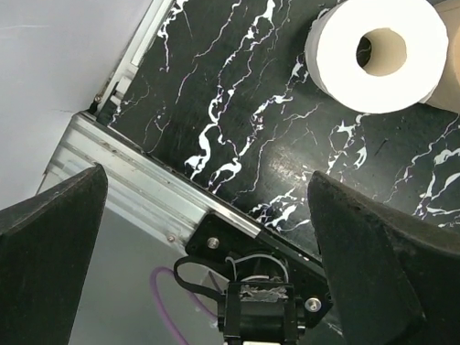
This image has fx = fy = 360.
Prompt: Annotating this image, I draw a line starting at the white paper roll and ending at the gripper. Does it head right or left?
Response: left

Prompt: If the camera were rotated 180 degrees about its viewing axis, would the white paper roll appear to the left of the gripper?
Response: yes

